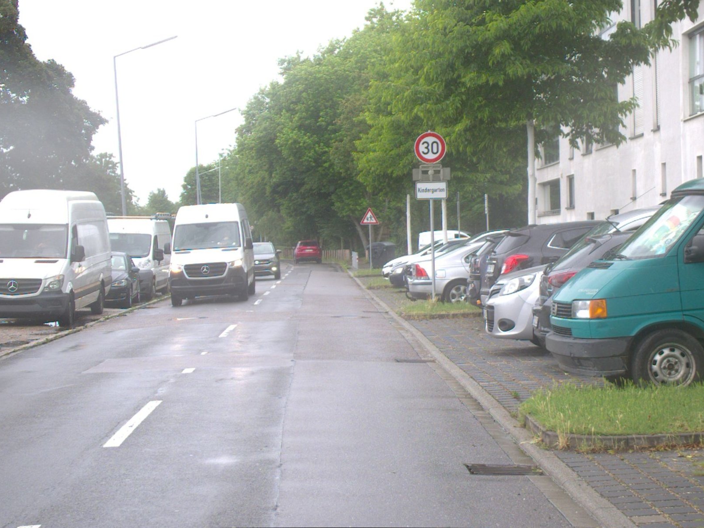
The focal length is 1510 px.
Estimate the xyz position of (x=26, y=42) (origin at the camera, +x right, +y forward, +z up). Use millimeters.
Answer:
(-13409, 61980, 9059)

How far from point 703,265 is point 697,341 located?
64 centimetres

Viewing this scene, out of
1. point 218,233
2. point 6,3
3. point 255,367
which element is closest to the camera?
point 255,367

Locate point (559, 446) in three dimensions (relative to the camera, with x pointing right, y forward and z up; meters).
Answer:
(1.46, 10.60, -1.27)

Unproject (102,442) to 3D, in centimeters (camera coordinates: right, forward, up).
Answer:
(-183, 1102, -130)

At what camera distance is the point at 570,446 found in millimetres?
10491

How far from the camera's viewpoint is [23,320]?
100ft

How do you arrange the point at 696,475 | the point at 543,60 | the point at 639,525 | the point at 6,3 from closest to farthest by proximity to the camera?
the point at 639,525, the point at 696,475, the point at 543,60, the point at 6,3

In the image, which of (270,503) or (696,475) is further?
(696,475)

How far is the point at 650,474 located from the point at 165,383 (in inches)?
279

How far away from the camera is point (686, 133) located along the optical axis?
135ft

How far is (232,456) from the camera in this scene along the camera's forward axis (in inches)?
409

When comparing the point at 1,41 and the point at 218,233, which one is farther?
the point at 1,41

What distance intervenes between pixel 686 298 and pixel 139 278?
2734 centimetres

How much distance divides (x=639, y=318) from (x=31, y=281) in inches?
741

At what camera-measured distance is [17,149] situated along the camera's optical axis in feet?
225

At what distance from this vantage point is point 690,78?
133ft

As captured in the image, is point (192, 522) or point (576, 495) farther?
point (576, 495)

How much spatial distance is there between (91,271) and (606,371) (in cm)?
1980

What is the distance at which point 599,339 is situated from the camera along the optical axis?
12972 mm

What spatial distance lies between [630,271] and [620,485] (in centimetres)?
430

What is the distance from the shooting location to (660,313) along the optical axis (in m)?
12.8

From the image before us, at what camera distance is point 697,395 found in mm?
11750
